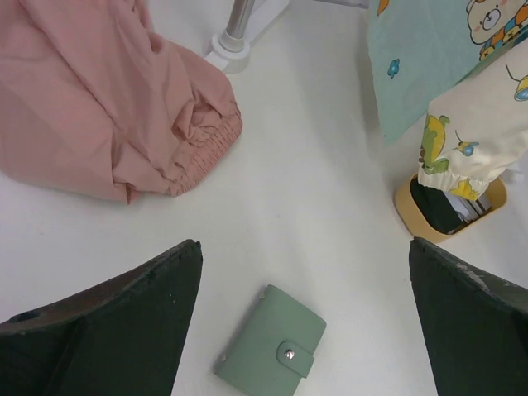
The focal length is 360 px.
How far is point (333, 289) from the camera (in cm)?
42.7
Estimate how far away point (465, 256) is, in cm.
52.1
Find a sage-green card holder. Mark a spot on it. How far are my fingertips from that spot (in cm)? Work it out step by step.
Where the fingertips would meet: pixel (303, 244), depth ≈ 14.9 cm
Sage-green card holder: pixel (265, 364), depth ≈ 35.3 cm
Forward = object depth − fingertip depth = 35.3 − 14.9 = 20.4 cm
Right of the fingertips ≈ -4.1 cm
Down from the fingertips ≈ 14.5 cm
Distance = √(forward² + right² + down²) = √(20.4² + (-4.1)² + 14.5²) = 25.4 cm
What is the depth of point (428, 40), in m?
0.412
